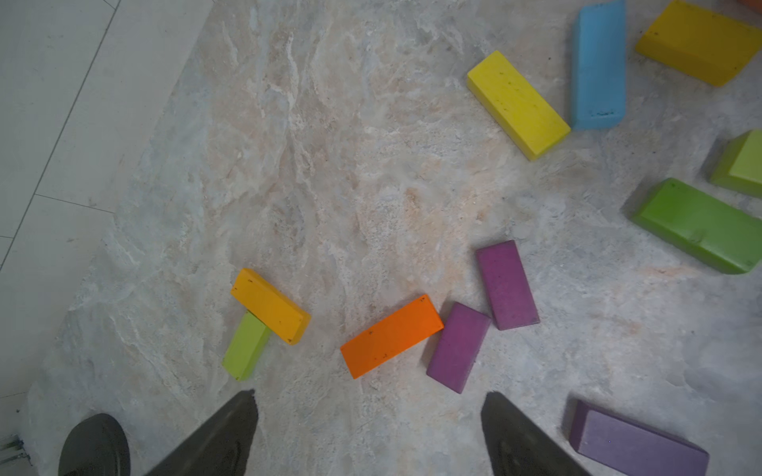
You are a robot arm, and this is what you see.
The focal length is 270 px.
> How broad is the yellow-orange block near (255,293)? Reply in plain English.
It's about 3.3 centimeters across.
> Estimate the distance from the camera to the purple block near (509,293). Reply in plain English.
The camera is 19.5 centimeters from the purple block near (509,293).
> What would a ruler say the orange block near (414,323) is, lengthwise? Reply in plain English.
That's around 8.7 centimeters.
